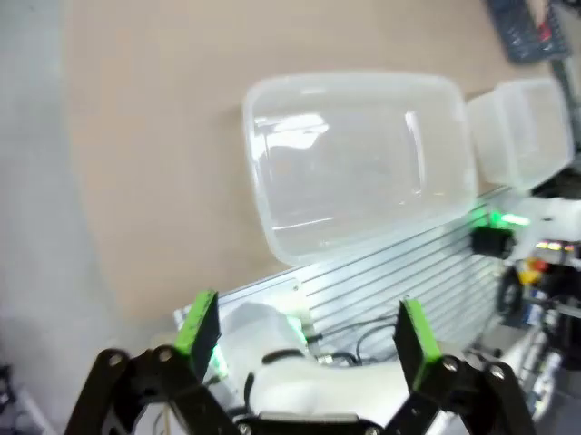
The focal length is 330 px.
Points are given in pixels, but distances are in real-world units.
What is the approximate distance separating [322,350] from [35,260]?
90.4cm

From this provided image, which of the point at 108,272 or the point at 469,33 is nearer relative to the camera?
the point at 108,272

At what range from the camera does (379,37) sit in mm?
491

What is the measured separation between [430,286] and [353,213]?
39.4 cm

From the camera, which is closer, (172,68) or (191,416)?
(191,416)

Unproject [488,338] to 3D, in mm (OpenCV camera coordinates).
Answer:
(637, 374, 881)

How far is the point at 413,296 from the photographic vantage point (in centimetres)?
73.3

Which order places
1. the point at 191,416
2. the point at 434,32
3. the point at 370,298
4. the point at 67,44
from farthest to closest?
the point at 370,298
the point at 434,32
the point at 67,44
the point at 191,416

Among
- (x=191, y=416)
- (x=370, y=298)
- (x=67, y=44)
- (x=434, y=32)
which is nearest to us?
(x=191, y=416)

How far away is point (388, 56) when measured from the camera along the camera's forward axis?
1.639 feet

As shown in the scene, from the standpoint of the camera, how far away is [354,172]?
0.492 metres

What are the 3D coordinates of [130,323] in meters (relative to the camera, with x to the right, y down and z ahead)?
(-0.218, 0.137, 0.396)

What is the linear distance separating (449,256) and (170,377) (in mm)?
812

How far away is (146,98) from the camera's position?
1.253 ft

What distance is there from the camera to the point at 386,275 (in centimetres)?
69.6

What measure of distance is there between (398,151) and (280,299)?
0.340 metres

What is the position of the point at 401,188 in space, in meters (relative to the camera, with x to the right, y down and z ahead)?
(0.184, -0.056, 0.526)

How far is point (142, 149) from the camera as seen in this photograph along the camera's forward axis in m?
0.387

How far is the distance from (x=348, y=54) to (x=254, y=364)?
49.0cm

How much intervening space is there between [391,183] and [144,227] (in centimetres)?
38.0

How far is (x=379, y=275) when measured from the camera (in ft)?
2.257

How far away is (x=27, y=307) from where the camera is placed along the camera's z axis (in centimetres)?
81.5

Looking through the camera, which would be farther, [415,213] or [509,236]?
[509,236]
